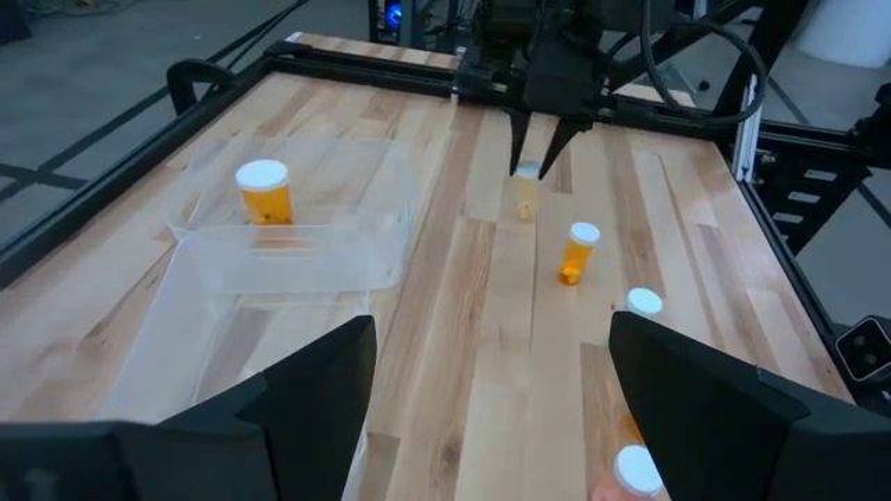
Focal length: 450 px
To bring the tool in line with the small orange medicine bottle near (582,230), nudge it right.
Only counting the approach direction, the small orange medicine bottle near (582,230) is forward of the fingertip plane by 31 centimetres.
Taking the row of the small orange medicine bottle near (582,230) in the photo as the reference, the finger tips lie below it.
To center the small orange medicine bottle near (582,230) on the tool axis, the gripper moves 11 centimetres right and 7 centimetres down.
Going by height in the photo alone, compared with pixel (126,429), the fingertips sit higher.
